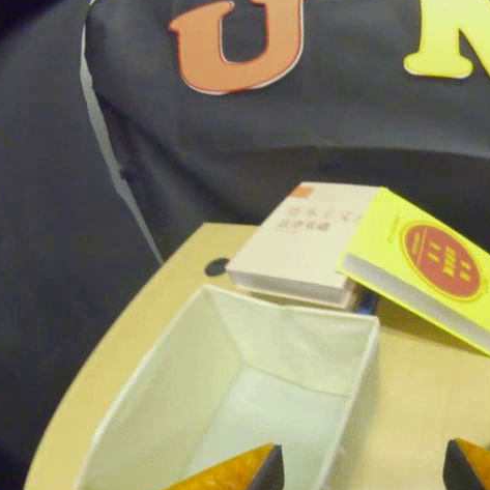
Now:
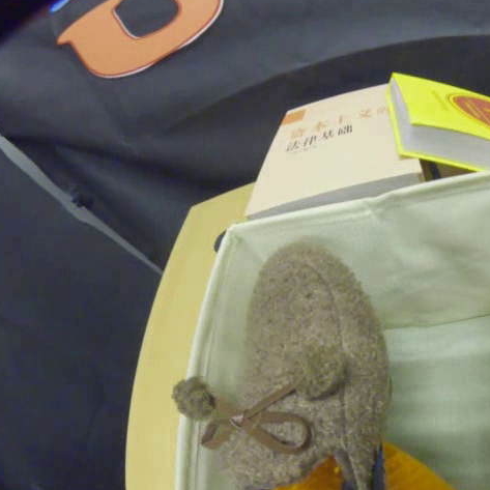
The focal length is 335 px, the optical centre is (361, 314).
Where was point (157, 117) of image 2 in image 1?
[212, 140]
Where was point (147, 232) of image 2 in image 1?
[165, 225]
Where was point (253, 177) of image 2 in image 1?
[256, 224]
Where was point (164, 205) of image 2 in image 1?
[187, 210]
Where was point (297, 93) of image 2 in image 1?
[320, 166]
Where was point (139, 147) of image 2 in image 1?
[188, 157]
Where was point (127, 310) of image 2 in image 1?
[119, 280]
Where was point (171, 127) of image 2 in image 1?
[218, 154]
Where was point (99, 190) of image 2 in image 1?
[144, 174]
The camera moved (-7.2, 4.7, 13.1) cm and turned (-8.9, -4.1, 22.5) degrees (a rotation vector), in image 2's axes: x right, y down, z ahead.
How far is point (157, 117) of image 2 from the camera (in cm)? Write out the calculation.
Same point in image 1: (212, 140)
Lens distortion: too large to triangulate
Depth by eye ≈ 42.6 cm
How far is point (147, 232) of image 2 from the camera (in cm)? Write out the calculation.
Same point in image 1: (165, 225)
Lens distortion: too large to triangulate
Depth by eye ≈ 69.9 cm
